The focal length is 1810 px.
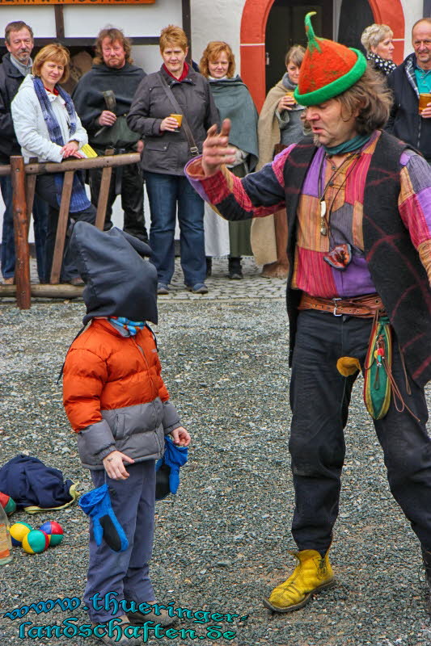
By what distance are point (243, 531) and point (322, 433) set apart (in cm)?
131

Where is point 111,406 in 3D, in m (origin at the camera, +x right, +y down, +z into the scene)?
(-0.34, 0.27, 5.84)

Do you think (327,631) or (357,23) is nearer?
(327,631)

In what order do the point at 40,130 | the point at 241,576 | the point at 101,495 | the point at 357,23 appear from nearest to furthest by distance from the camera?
the point at 101,495 → the point at 241,576 → the point at 40,130 → the point at 357,23

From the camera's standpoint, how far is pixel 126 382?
5895 millimetres

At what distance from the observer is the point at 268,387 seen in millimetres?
11297

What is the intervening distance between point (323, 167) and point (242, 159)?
1070cm

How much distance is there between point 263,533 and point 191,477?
1150mm

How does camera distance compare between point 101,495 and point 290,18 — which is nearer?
point 101,495

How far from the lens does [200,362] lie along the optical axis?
485 inches

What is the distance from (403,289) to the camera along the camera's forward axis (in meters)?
5.93

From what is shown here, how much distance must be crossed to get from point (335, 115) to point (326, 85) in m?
0.11

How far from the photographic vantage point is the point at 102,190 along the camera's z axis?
15.5 m

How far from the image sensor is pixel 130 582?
247 inches

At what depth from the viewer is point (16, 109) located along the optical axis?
574 inches

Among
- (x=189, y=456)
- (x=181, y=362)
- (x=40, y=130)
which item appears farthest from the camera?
(x=40, y=130)

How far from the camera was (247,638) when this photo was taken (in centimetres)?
614

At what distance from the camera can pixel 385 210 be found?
586 cm

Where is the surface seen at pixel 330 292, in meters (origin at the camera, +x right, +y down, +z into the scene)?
(0.39, -0.10, 6.21)

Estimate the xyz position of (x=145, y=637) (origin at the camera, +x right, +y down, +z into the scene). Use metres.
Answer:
(-0.24, 1.06, 6.09)

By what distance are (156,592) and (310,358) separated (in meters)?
1.08

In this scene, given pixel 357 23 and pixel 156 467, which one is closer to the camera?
pixel 156 467

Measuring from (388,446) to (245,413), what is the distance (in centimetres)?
436
